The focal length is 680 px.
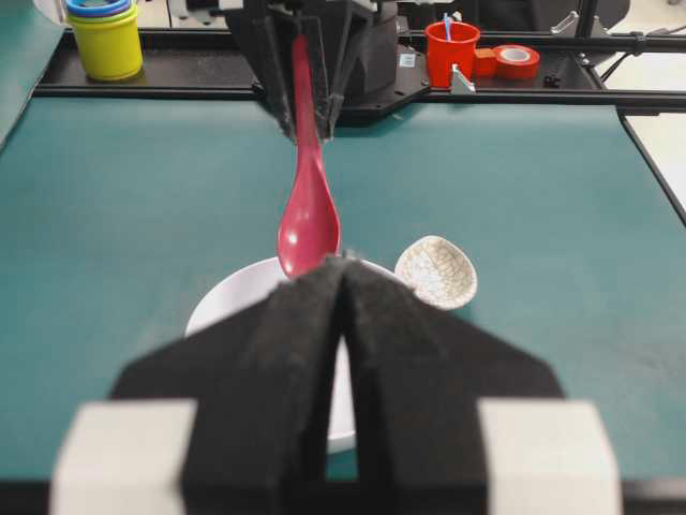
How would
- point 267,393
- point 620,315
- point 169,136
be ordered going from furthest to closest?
point 169,136
point 620,315
point 267,393

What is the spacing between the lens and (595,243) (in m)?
0.598

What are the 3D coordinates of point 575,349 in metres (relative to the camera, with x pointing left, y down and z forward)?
(-0.180, 0.071, 0.501)

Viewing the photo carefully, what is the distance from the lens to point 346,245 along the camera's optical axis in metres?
0.586

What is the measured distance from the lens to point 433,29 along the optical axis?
86.9cm

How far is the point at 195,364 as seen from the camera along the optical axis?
0.222 ft

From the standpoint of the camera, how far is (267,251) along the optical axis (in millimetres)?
581

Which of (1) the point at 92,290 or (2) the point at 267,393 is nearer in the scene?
(2) the point at 267,393

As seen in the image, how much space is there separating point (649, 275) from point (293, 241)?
40.1 cm

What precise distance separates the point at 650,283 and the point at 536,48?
19.03 inches

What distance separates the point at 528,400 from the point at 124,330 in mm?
480

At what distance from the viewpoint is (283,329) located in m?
0.077

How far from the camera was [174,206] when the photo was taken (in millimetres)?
630

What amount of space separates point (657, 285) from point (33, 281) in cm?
50.6

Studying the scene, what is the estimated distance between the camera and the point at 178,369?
67 mm

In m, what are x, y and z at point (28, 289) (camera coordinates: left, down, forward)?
(0.240, 0.029, 0.539)

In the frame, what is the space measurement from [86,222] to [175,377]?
1.904 feet

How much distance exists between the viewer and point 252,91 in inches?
31.22

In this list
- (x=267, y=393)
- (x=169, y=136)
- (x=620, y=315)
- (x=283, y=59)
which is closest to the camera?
(x=267, y=393)

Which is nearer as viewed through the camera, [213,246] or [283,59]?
[283,59]

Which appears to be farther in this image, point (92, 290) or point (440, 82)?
point (440, 82)

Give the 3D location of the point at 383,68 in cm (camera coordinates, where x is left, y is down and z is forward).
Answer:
(-5.9, -20.8, 76.9)

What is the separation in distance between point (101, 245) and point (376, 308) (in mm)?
540
